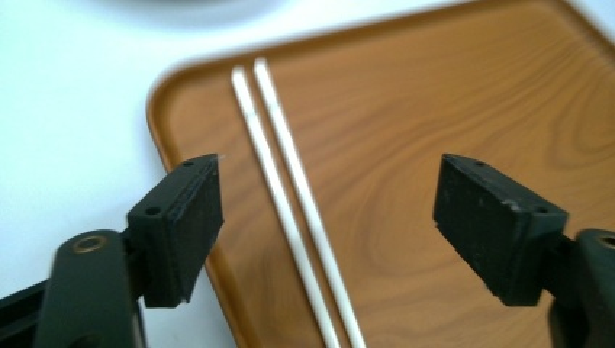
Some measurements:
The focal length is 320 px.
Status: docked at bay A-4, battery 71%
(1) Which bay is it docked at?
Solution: It is docked at bay A-4.
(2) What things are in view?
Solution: Two thin white sticks on a brown tray, a pale surface beneath it, and two black gripper fingers.
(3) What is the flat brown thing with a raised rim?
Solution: A wood-grain tray
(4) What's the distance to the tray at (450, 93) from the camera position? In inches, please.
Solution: Roughly 8.6 in.
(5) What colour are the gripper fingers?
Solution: Black
